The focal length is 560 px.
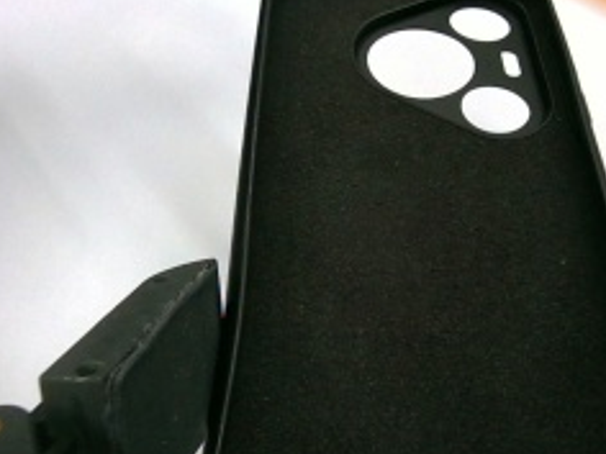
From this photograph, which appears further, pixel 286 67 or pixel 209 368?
pixel 286 67

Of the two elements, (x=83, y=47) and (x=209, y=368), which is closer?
(x=209, y=368)

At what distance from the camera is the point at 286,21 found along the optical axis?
0.565 ft

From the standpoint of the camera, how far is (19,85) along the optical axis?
0.330m

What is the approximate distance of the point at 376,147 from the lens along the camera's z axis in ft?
0.451

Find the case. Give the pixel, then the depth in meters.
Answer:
(424, 296), 0.106 meters

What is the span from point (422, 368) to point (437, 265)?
0.024 metres

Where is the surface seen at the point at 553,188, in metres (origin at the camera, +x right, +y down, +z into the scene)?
(0.059, -0.009, 0.125)

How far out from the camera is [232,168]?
0.281 meters

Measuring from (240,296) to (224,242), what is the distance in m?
0.140

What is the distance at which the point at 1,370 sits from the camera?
0.679 feet

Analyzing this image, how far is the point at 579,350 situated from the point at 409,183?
0.054 meters

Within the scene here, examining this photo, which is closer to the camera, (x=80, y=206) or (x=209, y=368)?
(x=209, y=368)

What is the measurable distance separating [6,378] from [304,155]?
140 mm

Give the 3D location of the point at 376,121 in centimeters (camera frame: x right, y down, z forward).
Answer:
(1.9, -2.7, 14.4)

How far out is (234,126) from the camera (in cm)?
30.5

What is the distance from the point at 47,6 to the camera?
39.5 cm

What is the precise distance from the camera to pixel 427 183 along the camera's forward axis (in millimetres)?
128
